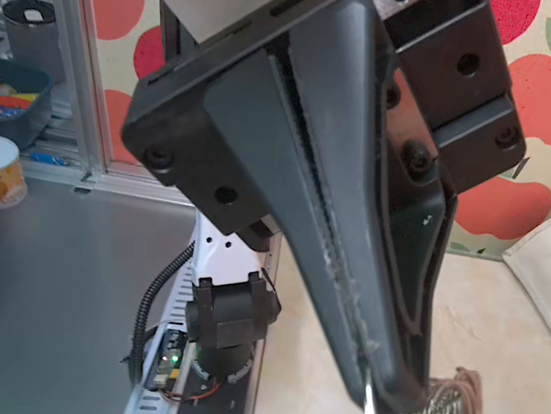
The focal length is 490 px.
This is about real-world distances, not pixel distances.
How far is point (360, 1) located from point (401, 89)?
0.83 inches

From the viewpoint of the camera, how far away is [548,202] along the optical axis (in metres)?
0.797

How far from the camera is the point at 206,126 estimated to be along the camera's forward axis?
136 millimetres

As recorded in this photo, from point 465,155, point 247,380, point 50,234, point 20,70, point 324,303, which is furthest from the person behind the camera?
point 20,70

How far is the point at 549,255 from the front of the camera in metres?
0.735

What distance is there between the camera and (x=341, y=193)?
9.7 centimetres

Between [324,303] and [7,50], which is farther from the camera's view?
[7,50]

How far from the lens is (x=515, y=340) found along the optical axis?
26.91 inches

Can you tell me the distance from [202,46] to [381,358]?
98mm

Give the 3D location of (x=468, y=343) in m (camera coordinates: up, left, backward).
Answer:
(-0.187, -0.284, -0.675)

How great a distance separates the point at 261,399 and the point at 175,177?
0.499m

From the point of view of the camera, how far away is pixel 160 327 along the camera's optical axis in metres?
0.654

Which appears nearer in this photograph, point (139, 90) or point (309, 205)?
point (309, 205)

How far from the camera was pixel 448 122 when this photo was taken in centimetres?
14.2

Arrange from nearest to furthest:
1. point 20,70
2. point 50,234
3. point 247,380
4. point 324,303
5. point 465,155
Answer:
1. point 324,303
2. point 465,155
3. point 247,380
4. point 50,234
5. point 20,70

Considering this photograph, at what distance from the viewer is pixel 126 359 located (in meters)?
0.620

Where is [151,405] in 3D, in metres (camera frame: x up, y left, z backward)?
(-0.206, 0.129, -0.586)

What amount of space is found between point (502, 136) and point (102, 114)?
2.499 ft

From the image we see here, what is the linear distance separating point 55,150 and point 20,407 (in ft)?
1.389

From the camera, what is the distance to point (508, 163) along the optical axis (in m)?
0.141

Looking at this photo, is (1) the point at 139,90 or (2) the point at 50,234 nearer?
(1) the point at 139,90

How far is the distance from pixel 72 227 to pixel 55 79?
338 millimetres

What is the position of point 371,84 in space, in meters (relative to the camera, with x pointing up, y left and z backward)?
(0.024, -0.021, -0.105)
